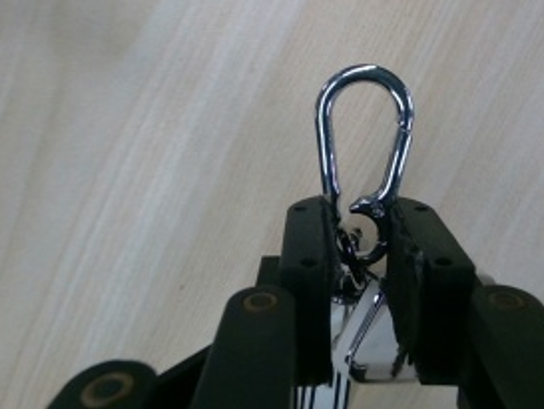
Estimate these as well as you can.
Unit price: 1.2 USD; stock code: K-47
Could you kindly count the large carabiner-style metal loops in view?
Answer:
There is one large carabiner-style metal loop in view.
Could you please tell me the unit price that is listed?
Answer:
The listed unit price is 1.2 USD.
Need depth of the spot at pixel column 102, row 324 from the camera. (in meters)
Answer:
0.176 metres
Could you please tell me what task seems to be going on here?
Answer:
A black gripper seems to be grasping or handling a shiny metal clip above a wooden-looking surface.
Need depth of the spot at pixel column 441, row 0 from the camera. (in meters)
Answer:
0.152 metres
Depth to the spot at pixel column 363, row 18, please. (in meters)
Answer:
0.155 metres
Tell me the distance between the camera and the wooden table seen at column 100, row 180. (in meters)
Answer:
0.170 metres
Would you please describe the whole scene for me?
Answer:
The view looks down on a pale surface with a wood-grain pattern. Dark mechanical parts reach in from the bottom edge, and a shiny silver metal loop with smaller metal pieces attached sits between them. Much of the rest of the surface is empty.
